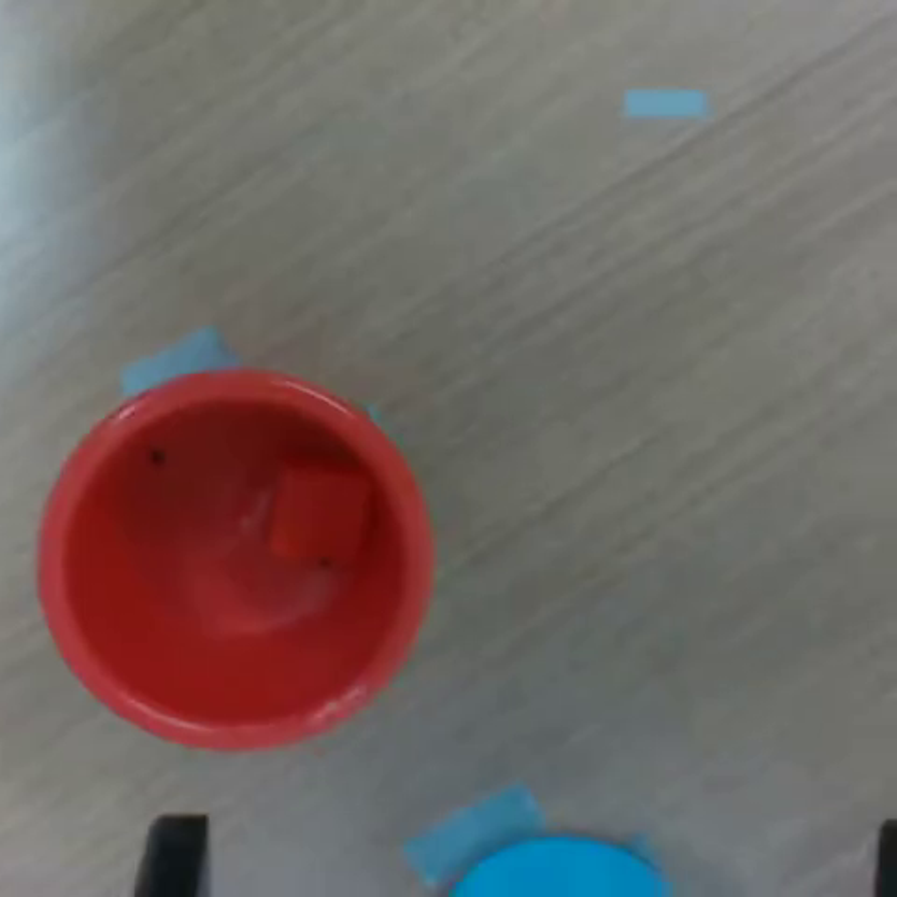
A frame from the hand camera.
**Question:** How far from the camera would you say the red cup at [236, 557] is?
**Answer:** It's about 0.345 m away.

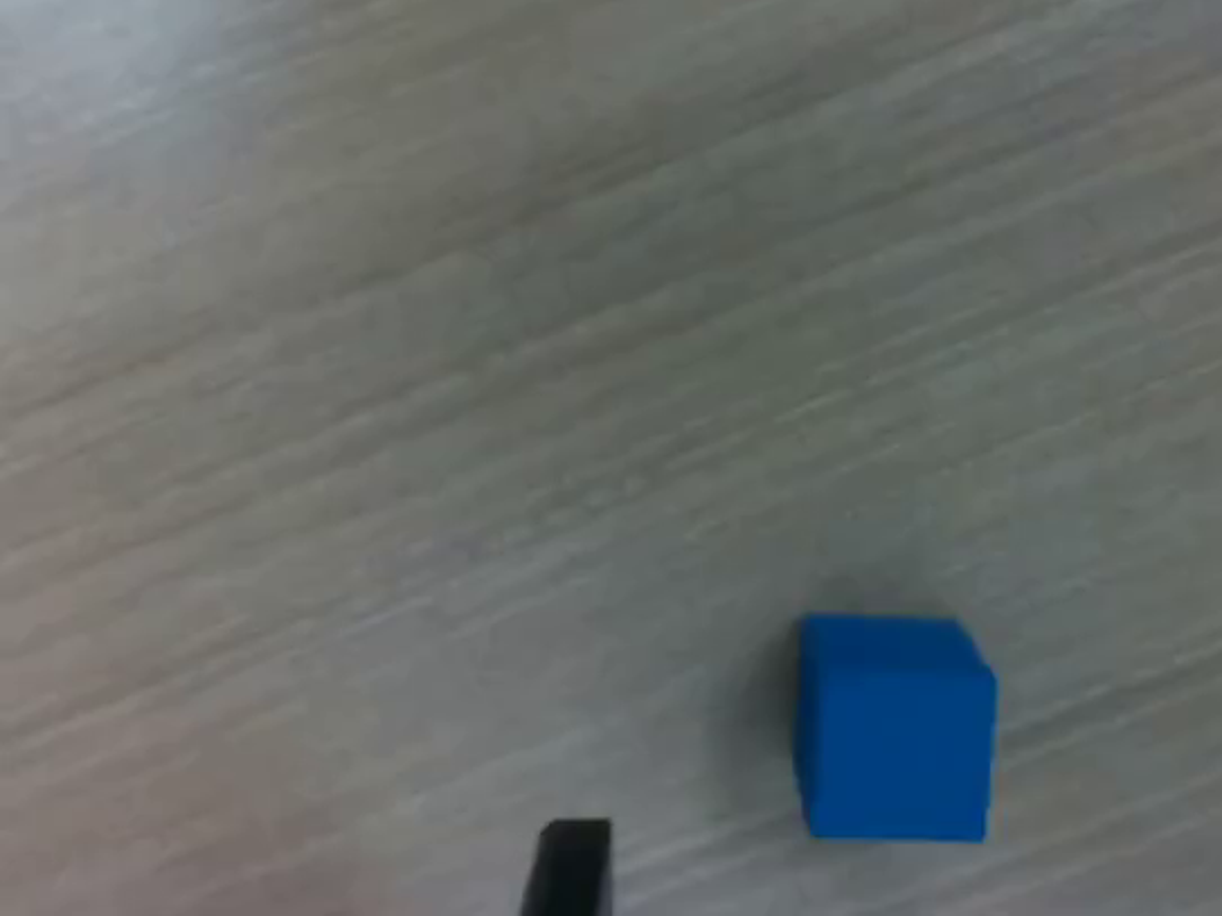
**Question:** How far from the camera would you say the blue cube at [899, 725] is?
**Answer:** It's about 0.195 m away.

